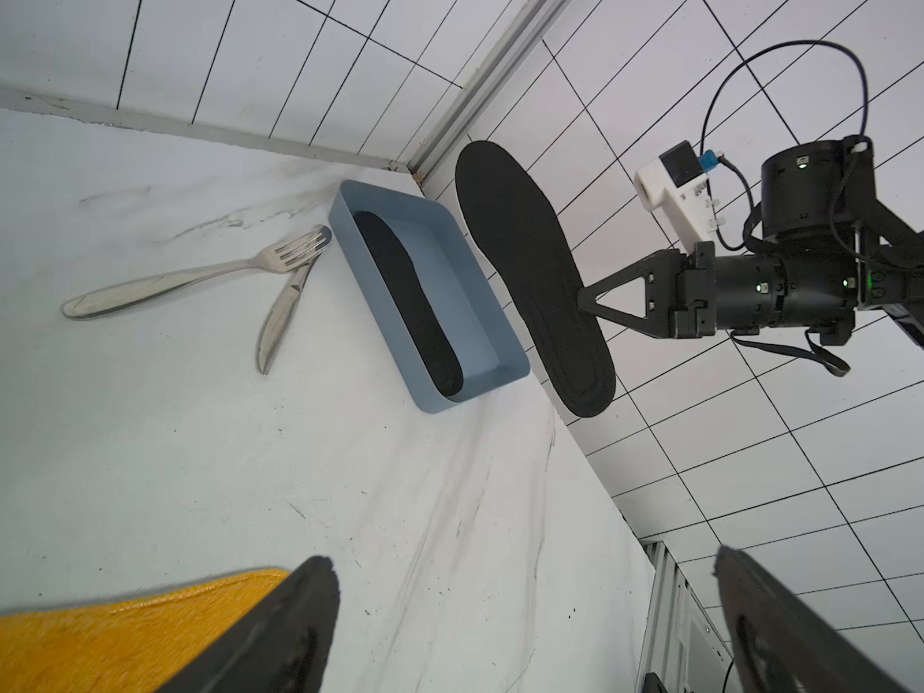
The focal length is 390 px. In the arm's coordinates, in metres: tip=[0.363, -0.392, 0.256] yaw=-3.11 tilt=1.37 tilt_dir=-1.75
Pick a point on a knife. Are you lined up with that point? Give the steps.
Knife: pixel (279, 316)
Spot straight below the gripper: (203, 690)
Error right in the picture ≈ -0.065 m, ignoring height (the point only appears right of the landing spot because of the viewpoint)
Error up in the picture ≈ 0.233 m
Picture right, in the arm's axes = (cos(yaw), sin(yaw)) = (cos(-3.11), sin(-3.11)) = (-1.000, -0.032)
Picture up, in the arm's axes = (-sin(yaw), cos(yaw)) = (0.032, -1.000)
Move = error right × picture right + error up × picture up = -0.065 × (-1.000, -0.032) + 0.233 × (0.032, -1.000) = (0.072, -0.231) m
New position = tip + move = (0.363, -0.392) + (0.072, -0.231) = (0.435, -0.623) m
Distance to move = √(0.072² + (-0.231)²) = 0.242 m
Lined up (within 0.02 m)? 0.242 ≥ 0.02, so no
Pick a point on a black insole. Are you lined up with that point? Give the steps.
Black insole: pixel (510, 218)
Spot straight below the gripper: (203, 690)
Error right in the picture ≈ 0.023 m
Error up in the picture ≈ 0.245 m
Picture right, in the arm's axes = (cos(yaw), sin(yaw)) = (cos(-3.11), sin(-3.11)) = (-1.000, -0.032)
Picture up, in the arm's axes = (-sin(yaw), cos(yaw)) = (0.032, -1.000)
Move = error right × picture right + error up × picture up = 0.023 × (-1.000, -0.032) + 0.245 × (0.032, -1.000) = (-0.015, -0.246) m
New position = tip + move = (0.363, -0.392) + (-0.015, -0.246) = (0.348, -0.638) m
Distance to move = √((-0.015)² + (-0.246)²) = 0.246 m
Lined up (within 0.02 m)? 0.246 ≥ 0.02, so no
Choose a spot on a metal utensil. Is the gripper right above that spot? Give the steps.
Metal utensil: pixel (283, 256)
Spot straight below the gripper: (203, 690)
Error right in the picture ≈ -0.089 m, ignoring height (the point only appears right of the landing spot because of the viewpoint)
Error up in the picture ≈ 0.292 m
Picture right, in the arm's axes = (cos(yaw), sin(yaw)) = (cos(-3.11), sin(-3.11)) = (-1.000, -0.032)
Picture up, in the arm's axes = (-sin(yaw), cos(yaw)) = (0.032, -1.000)
Move = error right × picture right + error up × picture up = -0.089 × (-1.000, -0.032) + 0.292 × (0.032, -1.000) = (0.098, -0.289) m
New position = tip + move = (0.363, -0.392) + (0.098, -0.289) = (0.461, -0.681) m
Distance to move = √(0.098² + (-0.289)²) = 0.305 m
Lined up (within 0.02 m)? 0.305 ≥ 0.02, so no
